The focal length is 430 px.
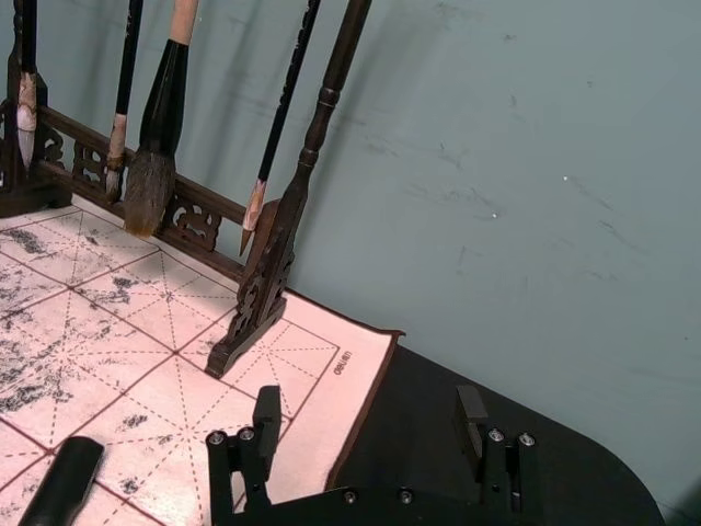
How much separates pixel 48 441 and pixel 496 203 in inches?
13.93

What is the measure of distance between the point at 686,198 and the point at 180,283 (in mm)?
422

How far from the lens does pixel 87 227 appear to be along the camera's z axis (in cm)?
41.0

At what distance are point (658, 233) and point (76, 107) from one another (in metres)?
0.568

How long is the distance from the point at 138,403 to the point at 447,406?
0.239m

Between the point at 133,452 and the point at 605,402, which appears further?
the point at 605,402

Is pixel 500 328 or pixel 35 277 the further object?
pixel 500 328

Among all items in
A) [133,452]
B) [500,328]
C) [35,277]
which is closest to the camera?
[133,452]

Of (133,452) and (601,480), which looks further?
(601,480)

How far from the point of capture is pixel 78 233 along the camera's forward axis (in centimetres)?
39.6

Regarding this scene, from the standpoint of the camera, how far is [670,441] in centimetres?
39.2

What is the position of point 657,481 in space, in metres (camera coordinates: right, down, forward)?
(0.294, 0.208, 0.406)

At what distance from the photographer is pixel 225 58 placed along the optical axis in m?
0.391

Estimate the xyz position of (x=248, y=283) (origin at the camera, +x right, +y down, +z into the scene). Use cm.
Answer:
(-7.0, 1.4, 30.5)

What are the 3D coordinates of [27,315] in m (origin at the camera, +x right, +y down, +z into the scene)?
(-0.221, 0.036, 0.295)

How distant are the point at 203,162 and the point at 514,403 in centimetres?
38.3

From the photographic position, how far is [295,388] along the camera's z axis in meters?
0.326

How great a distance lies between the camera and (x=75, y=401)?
0.255 metres

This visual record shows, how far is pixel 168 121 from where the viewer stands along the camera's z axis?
0.941ft

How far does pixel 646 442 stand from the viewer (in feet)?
1.306

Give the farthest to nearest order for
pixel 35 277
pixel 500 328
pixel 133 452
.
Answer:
1. pixel 500 328
2. pixel 35 277
3. pixel 133 452

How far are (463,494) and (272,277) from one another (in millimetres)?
200

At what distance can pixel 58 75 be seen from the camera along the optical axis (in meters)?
0.447
